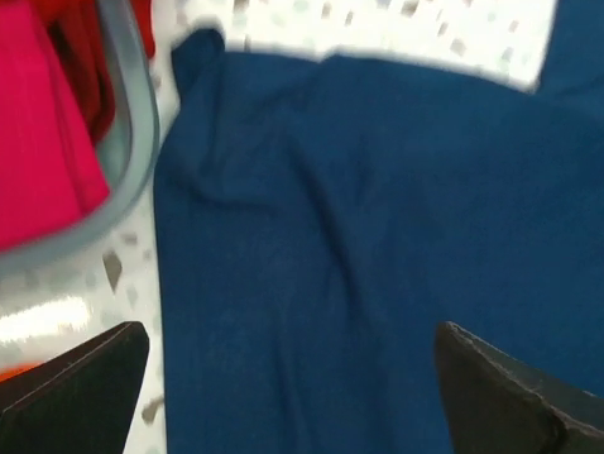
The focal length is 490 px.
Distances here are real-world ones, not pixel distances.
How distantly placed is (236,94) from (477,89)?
21.3cm

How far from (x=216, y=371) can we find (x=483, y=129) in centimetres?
29.8

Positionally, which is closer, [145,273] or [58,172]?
[58,172]

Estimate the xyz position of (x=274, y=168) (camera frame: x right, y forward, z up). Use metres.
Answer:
(-0.020, 0.374, 0.043)

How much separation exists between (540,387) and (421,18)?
0.423 m

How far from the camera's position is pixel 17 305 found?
12.37 inches

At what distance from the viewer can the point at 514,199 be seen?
427mm

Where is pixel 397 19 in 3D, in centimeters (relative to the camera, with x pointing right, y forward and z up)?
(8.4, 44.0, 18.3)

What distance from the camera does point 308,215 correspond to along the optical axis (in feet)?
1.225

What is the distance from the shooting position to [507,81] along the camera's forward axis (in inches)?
17.95

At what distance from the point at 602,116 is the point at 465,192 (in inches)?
7.05

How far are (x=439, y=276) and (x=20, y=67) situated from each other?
321 millimetres

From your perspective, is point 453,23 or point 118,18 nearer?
point 118,18

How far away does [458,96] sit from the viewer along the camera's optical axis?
42.9 centimetres

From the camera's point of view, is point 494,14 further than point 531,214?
Yes

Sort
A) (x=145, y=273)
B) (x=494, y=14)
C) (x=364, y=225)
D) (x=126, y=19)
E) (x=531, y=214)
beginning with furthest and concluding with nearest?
(x=494, y=14) → (x=531, y=214) → (x=364, y=225) → (x=145, y=273) → (x=126, y=19)

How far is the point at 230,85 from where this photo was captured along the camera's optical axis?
379 mm

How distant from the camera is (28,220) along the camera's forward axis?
26.8cm

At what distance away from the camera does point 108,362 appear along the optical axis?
0.393ft

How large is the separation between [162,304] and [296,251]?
0.335 feet

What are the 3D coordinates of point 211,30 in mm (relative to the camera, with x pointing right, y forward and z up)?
(-65, 362, 141)

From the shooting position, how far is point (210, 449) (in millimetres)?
323

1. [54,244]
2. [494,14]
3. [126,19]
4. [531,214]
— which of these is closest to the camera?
[54,244]
